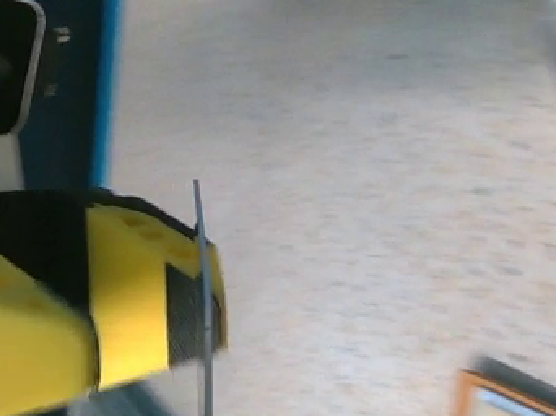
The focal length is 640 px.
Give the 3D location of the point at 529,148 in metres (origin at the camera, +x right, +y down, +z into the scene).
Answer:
(0.104, -0.024, 0.281)

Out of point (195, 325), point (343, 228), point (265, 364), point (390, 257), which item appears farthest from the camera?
point (265, 364)

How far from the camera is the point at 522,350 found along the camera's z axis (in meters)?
0.279

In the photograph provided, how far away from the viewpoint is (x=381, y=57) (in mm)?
357

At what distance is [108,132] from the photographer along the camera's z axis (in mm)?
735

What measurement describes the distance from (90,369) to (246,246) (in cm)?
34.1

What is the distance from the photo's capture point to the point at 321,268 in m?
0.394

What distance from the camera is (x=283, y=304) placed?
1.393 ft

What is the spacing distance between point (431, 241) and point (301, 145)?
12.4 cm

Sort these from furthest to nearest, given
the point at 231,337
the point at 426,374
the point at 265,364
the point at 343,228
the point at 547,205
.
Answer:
the point at 231,337, the point at 265,364, the point at 343,228, the point at 426,374, the point at 547,205

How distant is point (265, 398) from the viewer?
0.439m

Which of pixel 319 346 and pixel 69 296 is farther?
pixel 319 346

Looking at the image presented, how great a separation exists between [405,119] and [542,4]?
8.4 cm

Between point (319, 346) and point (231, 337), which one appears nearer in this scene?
point (319, 346)

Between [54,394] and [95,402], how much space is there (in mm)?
594

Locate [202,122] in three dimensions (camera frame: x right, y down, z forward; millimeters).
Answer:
(-64, -71, 531)

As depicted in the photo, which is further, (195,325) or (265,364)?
(265,364)

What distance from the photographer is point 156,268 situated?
169 millimetres

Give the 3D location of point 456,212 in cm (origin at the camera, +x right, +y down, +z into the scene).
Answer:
(8.3, 0.2, 31.1)

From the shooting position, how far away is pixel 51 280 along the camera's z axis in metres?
0.202

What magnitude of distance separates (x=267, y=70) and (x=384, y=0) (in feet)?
0.382

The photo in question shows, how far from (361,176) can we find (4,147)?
8.56 inches

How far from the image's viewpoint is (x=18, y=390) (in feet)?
0.404
